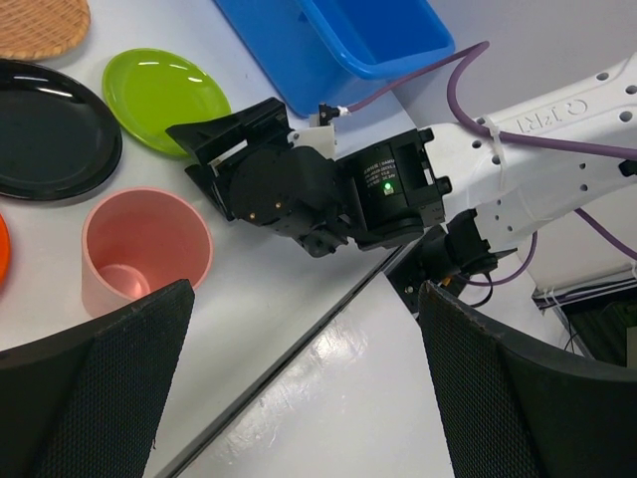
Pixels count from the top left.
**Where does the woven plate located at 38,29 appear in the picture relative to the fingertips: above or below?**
Above

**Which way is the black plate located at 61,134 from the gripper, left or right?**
Left

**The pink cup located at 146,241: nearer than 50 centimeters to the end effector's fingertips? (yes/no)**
Yes

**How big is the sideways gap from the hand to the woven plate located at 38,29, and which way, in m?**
Left 0.286 meters

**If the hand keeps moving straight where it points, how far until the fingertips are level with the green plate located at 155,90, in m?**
0.355 meters

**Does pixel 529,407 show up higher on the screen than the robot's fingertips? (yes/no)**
No

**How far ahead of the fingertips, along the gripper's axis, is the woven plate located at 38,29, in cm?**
33.8 centimeters

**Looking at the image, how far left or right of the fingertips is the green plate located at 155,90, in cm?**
Left 19.3 centimeters

